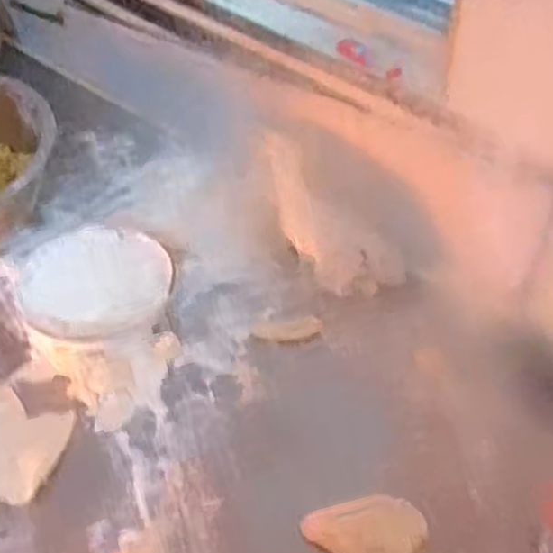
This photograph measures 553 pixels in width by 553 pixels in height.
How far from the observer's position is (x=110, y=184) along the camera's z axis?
1023 mm

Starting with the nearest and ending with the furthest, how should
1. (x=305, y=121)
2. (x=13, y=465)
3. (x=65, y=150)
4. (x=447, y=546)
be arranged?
(x=447, y=546)
(x=13, y=465)
(x=305, y=121)
(x=65, y=150)

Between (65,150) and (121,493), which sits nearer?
(121,493)

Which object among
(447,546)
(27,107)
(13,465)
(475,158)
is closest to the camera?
(447,546)

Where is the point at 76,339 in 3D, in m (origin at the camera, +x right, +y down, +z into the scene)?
(-0.221, 0.071, 0.763)

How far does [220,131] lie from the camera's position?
0.996 meters

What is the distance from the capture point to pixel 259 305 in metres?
0.827

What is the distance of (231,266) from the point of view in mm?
871

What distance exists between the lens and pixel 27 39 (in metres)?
1.263

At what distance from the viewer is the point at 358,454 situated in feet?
2.238

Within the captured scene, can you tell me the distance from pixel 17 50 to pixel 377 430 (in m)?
0.968

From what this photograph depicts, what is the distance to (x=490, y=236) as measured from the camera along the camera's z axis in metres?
0.777

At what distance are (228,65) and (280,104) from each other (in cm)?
10.9

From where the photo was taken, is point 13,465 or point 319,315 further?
point 319,315

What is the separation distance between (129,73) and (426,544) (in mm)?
847

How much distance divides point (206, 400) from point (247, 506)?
13.5 centimetres

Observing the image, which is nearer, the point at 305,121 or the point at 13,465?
the point at 13,465

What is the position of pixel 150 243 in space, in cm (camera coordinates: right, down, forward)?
(-14.8, -3.6, 82.8)

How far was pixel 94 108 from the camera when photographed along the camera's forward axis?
1.168 metres

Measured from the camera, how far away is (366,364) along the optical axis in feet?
2.509

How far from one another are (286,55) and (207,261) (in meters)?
0.267

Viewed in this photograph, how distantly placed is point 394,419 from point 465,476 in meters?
0.095

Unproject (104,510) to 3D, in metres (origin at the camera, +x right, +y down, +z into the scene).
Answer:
(-0.164, 0.225, 0.647)
